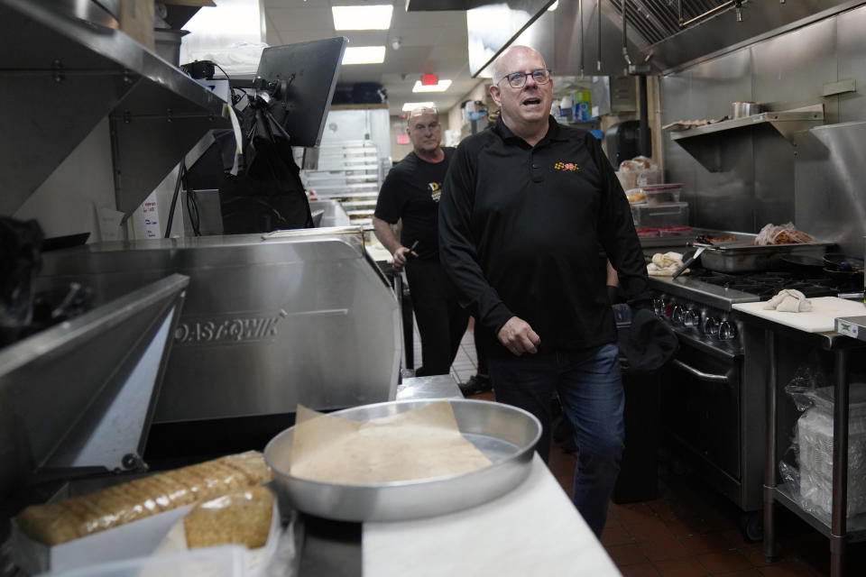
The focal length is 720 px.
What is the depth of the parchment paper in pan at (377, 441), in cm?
115.2
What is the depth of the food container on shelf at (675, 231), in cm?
435.9
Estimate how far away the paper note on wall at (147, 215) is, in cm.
245.1
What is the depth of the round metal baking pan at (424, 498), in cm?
99.6
